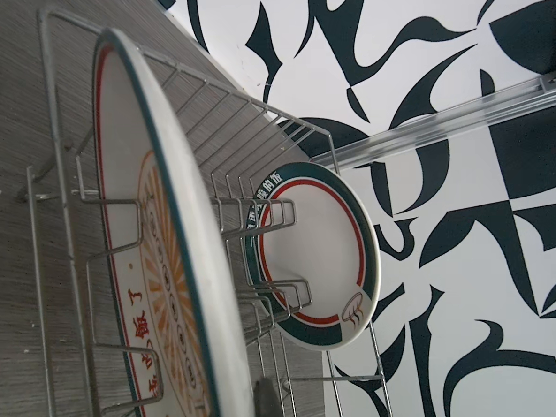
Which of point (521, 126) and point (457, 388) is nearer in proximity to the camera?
point (457, 388)

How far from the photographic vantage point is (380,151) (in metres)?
0.646

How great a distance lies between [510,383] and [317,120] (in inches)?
18.35

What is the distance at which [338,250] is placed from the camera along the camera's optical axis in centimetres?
31.2

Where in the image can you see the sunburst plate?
[157, 271]

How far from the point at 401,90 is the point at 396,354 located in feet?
1.330

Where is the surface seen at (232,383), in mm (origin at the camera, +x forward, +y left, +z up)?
(56, 8, -30)

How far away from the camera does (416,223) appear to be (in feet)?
1.903

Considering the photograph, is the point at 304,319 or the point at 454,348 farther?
the point at 454,348

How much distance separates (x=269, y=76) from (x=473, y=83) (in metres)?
0.326

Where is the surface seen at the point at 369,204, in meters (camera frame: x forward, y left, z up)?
(0.637, -0.174, 0.006)

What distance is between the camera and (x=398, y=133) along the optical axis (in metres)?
0.626

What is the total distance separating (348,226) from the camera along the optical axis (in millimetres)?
300

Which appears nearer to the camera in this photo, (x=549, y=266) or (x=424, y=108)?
(x=549, y=266)

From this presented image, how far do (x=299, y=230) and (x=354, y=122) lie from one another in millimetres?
339

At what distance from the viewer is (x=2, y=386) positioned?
0.551ft

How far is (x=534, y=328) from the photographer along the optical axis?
459 mm

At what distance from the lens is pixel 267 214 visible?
0.371m
